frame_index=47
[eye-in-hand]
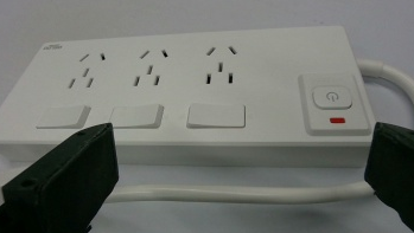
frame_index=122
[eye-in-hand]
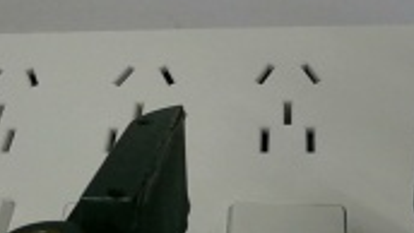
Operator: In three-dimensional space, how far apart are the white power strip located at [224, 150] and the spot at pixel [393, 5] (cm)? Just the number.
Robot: 10.0
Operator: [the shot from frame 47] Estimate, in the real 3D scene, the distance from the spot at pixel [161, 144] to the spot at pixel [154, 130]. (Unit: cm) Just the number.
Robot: 0.9
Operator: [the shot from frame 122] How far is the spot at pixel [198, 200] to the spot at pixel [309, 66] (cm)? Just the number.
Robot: 5.3
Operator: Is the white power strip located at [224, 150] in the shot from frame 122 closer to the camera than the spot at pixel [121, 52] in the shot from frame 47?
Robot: Yes
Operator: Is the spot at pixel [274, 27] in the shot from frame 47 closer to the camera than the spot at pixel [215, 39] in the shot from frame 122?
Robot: No
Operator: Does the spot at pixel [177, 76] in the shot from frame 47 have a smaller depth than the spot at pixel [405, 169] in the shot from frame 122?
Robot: No
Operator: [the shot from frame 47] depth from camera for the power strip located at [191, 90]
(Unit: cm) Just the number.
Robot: 14.5
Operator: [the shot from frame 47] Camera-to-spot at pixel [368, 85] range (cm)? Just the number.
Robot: 15.7
